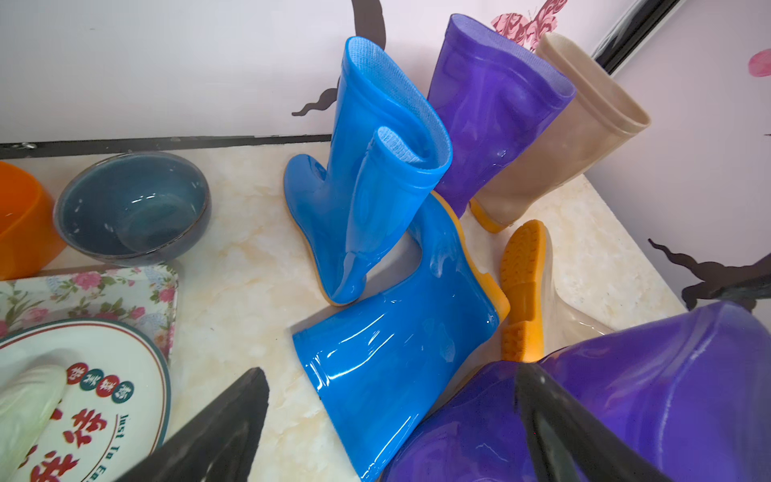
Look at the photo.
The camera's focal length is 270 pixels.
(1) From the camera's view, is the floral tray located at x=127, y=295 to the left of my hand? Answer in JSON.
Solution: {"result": true}
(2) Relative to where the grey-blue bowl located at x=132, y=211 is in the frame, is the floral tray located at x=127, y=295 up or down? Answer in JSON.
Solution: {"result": "down"}
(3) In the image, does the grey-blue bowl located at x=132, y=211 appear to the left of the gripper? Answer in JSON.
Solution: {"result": true}
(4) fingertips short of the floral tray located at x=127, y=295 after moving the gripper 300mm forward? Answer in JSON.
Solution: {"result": false}
